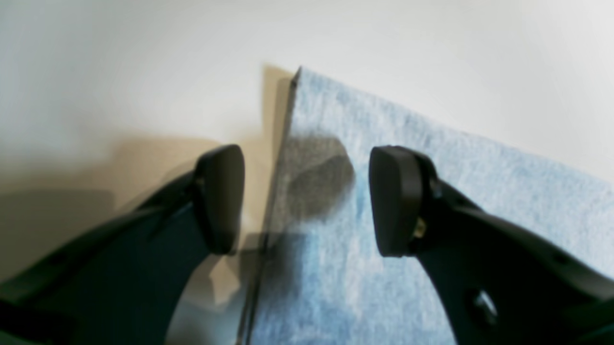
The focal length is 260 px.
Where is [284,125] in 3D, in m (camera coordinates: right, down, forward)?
(-0.013, -0.025, 0.128)

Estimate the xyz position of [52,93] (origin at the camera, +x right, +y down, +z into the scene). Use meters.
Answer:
(-0.107, -0.034, 0.105)

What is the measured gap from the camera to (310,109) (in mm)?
130

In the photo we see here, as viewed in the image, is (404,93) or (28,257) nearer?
(28,257)

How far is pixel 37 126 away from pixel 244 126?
82 mm

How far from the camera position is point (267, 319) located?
116mm

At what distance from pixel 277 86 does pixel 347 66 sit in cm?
4.0

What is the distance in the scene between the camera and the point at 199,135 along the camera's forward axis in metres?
0.12

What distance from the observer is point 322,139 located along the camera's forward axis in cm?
13.1

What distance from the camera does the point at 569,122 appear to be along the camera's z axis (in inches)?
6.66

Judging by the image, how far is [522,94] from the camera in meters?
0.16

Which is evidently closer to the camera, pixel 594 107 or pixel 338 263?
pixel 338 263

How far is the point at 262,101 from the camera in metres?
0.13

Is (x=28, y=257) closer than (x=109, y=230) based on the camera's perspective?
No

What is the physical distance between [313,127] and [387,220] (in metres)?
0.06

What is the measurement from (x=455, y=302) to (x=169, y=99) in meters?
0.13

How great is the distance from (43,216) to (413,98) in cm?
18.1

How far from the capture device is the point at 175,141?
116 mm

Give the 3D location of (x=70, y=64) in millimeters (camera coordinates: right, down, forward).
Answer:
(-102, -47, 108)

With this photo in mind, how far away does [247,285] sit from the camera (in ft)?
0.39

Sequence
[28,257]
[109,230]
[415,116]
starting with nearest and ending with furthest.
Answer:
[109,230] → [28,257] → [415,116]

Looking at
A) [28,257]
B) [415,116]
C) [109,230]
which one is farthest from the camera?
[415,116]

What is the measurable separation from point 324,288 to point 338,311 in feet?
0.04
